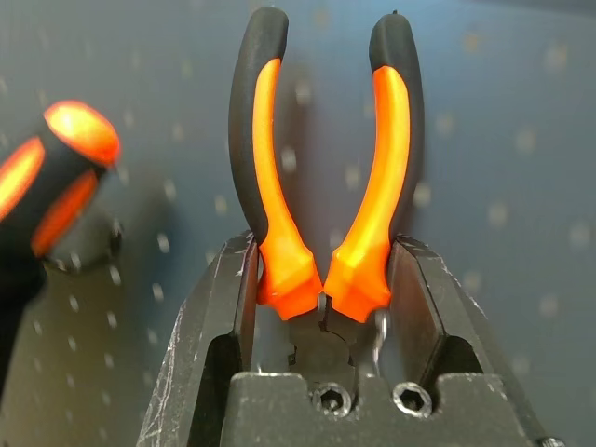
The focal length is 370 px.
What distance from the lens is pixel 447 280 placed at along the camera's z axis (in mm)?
105

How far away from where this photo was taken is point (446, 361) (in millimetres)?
92

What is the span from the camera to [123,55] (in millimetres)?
163

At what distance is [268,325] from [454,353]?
9.2 centimetres

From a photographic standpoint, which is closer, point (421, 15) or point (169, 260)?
point (421, 15)

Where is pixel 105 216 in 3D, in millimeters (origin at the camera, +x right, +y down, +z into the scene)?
(-92, -2, 181)

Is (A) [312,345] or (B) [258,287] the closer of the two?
(B) [258,287]

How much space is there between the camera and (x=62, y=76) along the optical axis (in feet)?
0.57

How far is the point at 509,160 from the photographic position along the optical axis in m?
0.12

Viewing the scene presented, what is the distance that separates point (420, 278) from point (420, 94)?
61mm

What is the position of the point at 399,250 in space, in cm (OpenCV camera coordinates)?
(3.6, 1.0, 12.4)

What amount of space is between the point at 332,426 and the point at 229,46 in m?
0.14

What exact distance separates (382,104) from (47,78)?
0.16 m

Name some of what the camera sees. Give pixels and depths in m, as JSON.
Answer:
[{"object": "orange-and-black pliers", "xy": [386, 177], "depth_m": 0.121}]

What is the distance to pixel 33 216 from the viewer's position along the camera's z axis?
0.12 m

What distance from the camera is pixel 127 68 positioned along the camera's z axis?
6.43 inches

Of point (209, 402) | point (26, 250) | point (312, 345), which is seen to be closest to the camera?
point (209, 402)

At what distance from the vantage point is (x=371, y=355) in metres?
0.16
